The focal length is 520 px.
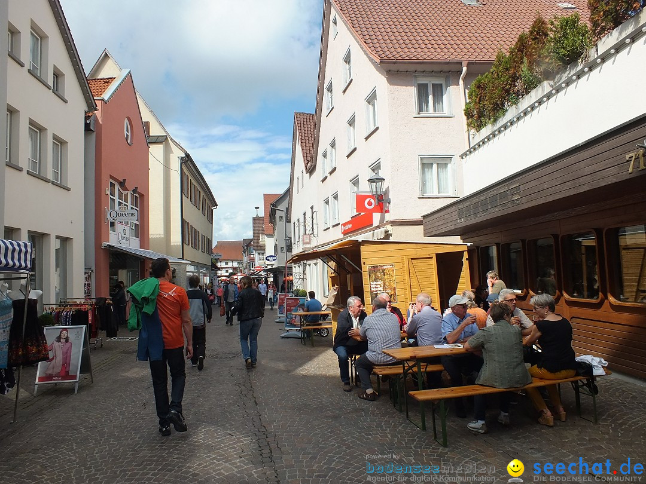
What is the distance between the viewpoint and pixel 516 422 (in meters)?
5.70

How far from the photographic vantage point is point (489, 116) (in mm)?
10703

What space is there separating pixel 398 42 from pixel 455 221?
23.9 ft

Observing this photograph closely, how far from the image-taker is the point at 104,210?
17828 millimetres

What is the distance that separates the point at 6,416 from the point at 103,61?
915 inches

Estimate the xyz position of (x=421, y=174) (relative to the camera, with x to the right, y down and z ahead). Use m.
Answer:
(2.90, -1.97, 15.11)

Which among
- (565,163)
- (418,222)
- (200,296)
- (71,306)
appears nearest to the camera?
(565,163)

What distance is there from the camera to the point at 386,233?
1495 centimetres

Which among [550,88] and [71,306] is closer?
[550,88]

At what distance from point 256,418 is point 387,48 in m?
12.3

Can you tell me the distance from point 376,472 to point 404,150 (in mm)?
11693

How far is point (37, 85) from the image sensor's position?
13430mm

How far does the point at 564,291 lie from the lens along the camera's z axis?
899cm

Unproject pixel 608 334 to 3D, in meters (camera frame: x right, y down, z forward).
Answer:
(4.35, 1.41, 7.85)

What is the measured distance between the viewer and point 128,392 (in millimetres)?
7707

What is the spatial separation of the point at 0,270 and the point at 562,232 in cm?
842

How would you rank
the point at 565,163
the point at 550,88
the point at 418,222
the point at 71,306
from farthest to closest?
the point at 418,222
the point at 71,306
the point at 550,88
the point at 565,163

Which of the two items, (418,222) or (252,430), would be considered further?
(418,222)

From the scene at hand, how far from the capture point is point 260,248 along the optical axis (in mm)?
71875

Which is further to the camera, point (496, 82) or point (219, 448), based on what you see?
point (496, 82)

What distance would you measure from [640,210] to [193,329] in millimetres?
7648

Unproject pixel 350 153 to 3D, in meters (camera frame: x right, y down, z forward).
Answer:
(1.02, -3.25, 18.95)

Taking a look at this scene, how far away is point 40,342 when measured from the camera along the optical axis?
22.0 feet
